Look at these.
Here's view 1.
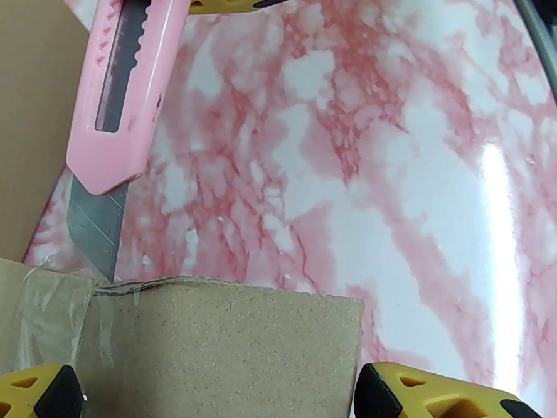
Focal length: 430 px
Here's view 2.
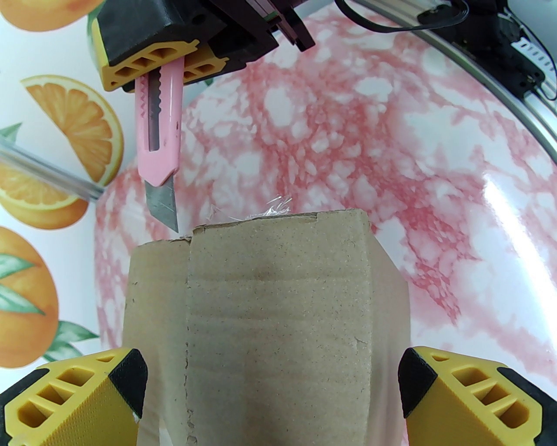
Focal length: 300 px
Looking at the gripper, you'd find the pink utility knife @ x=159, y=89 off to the left in this shot.
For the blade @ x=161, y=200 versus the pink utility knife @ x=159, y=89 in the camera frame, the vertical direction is down.
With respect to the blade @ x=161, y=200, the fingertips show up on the right side of the frame.
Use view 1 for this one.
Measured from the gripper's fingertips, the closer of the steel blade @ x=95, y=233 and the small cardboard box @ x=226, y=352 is the small cardboard box.
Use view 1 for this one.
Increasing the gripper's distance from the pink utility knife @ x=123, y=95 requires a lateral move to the right.
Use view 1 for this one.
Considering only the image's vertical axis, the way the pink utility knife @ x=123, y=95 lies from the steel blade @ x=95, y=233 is up.
